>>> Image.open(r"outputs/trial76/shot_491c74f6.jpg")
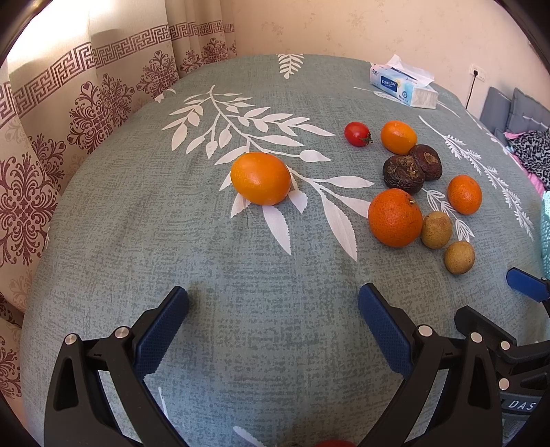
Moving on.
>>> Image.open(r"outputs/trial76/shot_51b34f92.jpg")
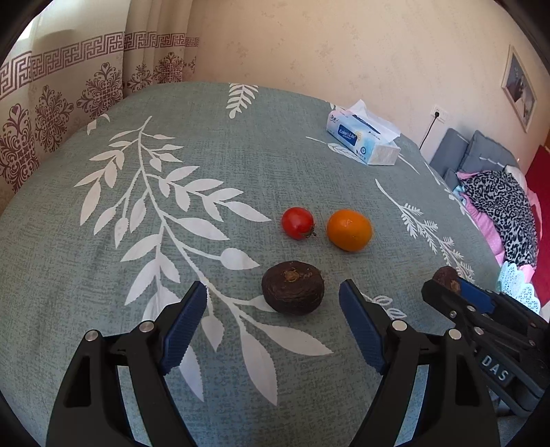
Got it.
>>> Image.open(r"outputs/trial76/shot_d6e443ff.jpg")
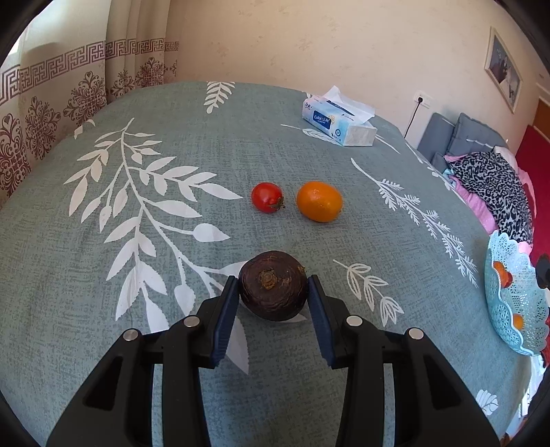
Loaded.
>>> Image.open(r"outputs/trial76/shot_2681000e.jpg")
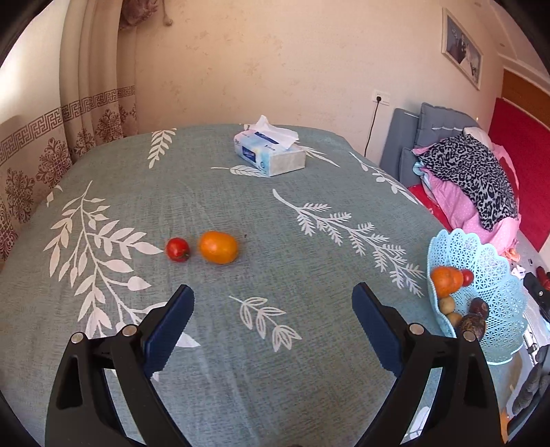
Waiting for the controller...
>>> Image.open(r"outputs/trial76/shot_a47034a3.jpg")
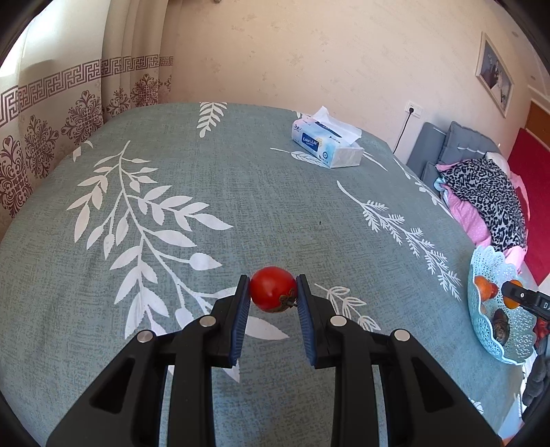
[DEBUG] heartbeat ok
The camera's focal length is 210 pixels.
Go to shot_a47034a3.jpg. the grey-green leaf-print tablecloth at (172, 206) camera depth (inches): 9
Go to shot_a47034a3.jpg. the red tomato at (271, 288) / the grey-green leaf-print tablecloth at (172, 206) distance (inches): 7
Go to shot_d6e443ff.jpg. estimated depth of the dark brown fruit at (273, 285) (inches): 4
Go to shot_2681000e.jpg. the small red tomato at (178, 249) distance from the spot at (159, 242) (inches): 2
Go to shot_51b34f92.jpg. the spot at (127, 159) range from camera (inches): 8
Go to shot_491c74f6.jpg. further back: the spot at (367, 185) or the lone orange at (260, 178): spot at (367, 185)
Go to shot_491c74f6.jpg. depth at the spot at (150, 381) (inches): 3
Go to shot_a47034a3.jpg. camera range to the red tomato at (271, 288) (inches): 4
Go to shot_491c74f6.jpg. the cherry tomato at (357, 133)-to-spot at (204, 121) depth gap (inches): 2
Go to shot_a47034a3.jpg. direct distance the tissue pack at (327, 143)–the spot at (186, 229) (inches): 11
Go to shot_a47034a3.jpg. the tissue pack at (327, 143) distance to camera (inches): 13
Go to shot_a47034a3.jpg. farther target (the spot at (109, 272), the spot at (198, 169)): spot at (198, 169)
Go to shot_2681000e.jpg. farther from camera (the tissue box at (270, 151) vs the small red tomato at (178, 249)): tissue box
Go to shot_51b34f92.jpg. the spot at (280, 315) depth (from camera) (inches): 5
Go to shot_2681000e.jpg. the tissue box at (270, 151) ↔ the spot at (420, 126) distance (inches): 63
